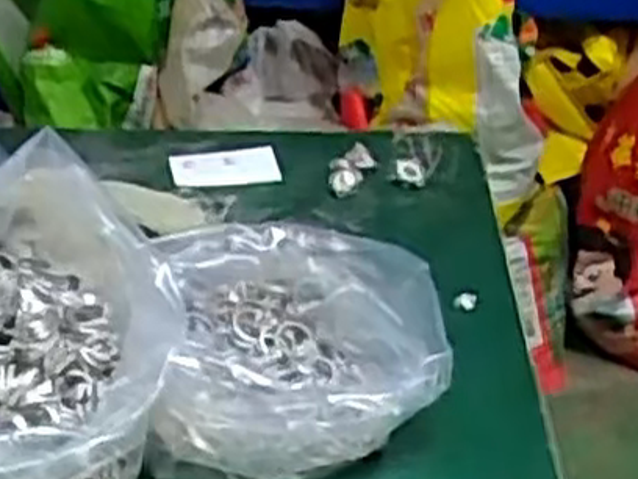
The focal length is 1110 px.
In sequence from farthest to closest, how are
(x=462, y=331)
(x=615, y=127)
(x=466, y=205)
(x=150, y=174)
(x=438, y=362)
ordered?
(x=615, y=127)
(x=150, y=174)
(x=466, y=205)
(x=462, y=331)
(x=438, y=362)

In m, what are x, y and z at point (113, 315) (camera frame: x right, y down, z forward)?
(-0.091, 0.033, 0.489)

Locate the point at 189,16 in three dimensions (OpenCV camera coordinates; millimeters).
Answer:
(-199, -343, 1686)

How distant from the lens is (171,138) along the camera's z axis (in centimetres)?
84.5

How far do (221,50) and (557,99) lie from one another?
2.047 feet

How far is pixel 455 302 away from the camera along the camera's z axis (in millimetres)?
658

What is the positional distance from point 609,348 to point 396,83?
1.801ft

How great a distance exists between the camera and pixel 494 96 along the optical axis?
5.381 ft

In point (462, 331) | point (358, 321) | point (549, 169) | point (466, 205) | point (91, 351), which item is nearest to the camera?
point (91, 351)

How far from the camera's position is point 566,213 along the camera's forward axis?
1.856 m

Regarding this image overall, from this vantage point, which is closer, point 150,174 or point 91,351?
point 91,351

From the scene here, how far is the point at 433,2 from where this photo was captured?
1.694 metres

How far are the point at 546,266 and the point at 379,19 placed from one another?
49.5 centimetres

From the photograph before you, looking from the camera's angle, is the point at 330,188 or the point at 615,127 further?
the point at 615,127

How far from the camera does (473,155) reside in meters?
0.835

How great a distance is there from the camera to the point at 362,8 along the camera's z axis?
1.677 m

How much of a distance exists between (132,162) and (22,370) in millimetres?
413

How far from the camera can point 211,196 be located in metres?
0.778

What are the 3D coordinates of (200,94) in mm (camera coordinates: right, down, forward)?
(-180, -221, 1678)

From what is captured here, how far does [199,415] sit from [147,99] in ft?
4.308

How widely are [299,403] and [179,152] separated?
0.376m

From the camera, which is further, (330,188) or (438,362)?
(330,188)

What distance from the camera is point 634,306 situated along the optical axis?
72.31 inches
